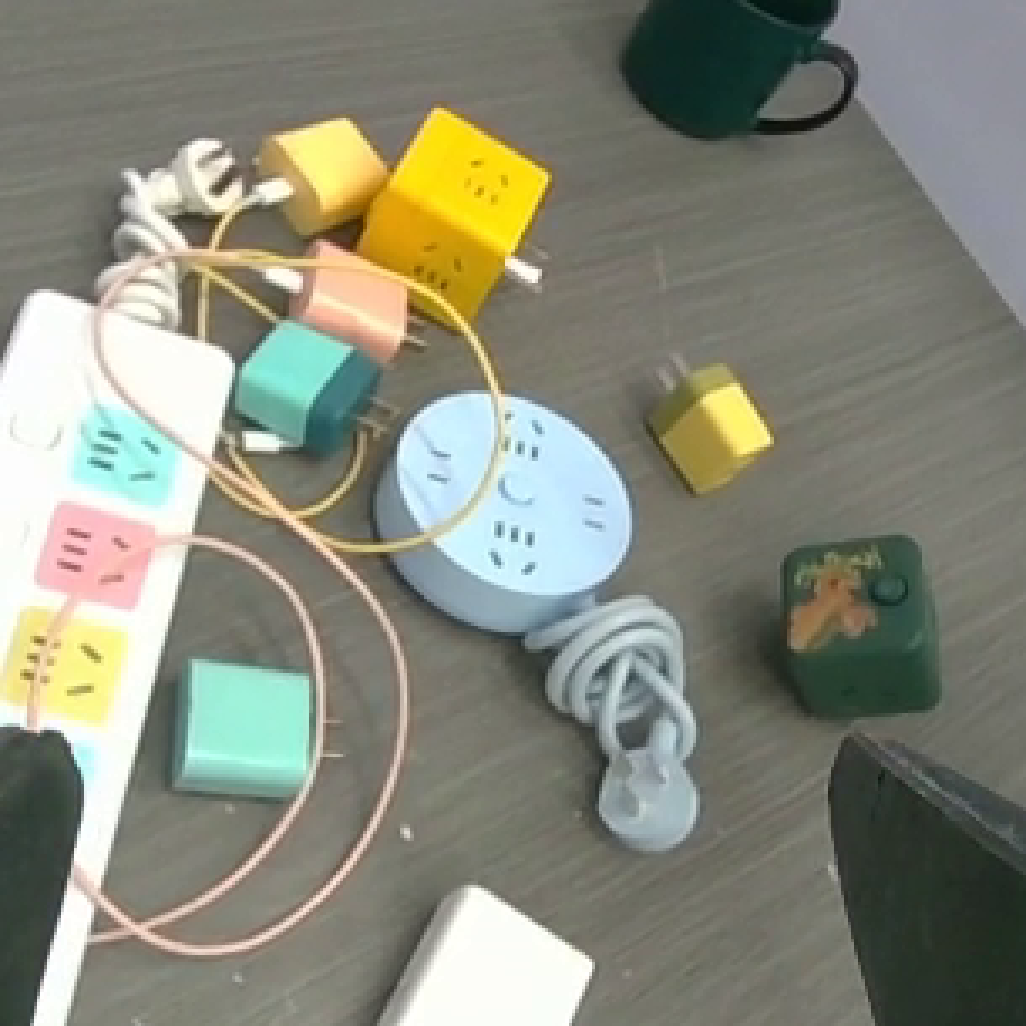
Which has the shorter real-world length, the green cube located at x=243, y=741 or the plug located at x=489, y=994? The green cube.
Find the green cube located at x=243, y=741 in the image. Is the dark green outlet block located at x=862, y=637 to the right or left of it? Right.
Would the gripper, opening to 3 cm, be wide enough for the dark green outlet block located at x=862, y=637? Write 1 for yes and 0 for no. 0
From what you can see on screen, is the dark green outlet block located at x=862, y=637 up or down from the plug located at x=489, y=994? Up.
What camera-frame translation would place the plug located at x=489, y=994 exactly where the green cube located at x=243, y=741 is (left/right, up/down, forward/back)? Left 8.1 cm, up 8.0 cm, forward 1.0 cm.
